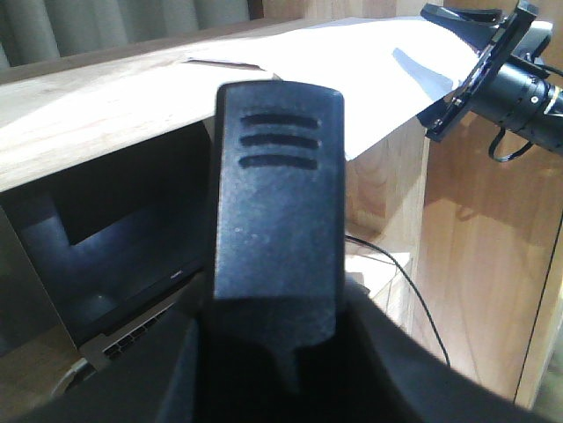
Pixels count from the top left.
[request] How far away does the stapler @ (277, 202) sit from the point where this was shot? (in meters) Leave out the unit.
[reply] 0.097
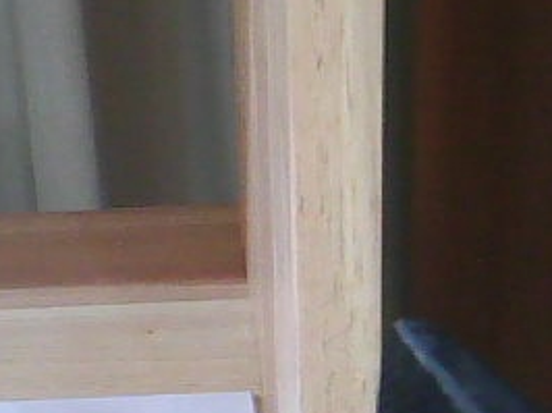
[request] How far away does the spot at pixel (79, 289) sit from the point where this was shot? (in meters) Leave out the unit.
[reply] 0.422
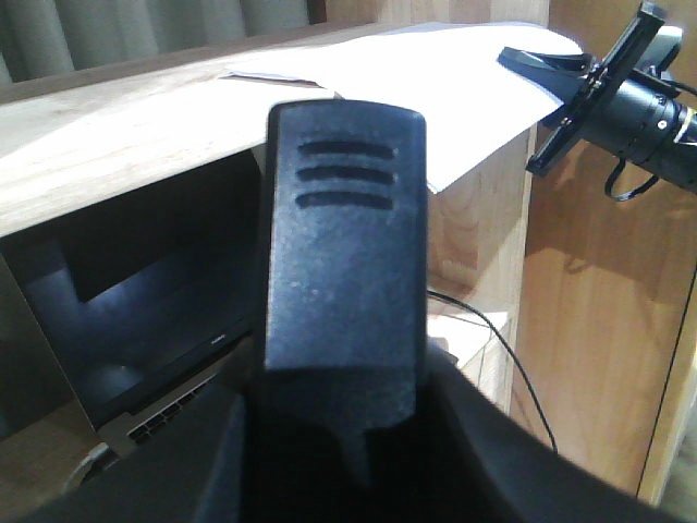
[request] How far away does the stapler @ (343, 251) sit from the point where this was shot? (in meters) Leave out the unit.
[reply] 0.098
